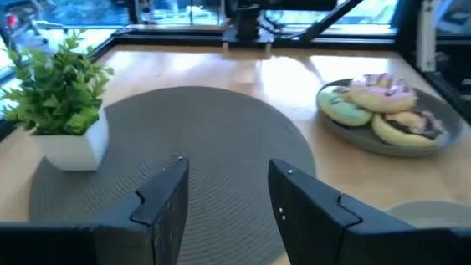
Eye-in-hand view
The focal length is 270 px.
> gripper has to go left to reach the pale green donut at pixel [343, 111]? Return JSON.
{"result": false}
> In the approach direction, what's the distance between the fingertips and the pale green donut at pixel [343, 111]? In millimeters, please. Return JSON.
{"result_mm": 282}
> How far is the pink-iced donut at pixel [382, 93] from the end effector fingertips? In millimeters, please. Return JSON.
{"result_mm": 363}
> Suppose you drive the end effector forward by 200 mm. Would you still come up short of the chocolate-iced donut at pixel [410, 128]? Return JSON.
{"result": true}
